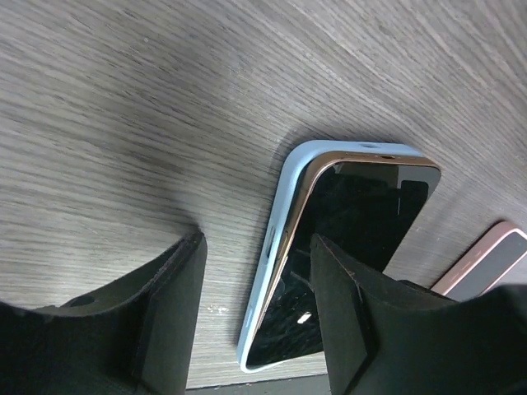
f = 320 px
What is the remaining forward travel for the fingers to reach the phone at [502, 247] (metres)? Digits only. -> 0.060
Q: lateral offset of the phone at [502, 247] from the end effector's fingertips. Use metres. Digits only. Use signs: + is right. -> +0.208
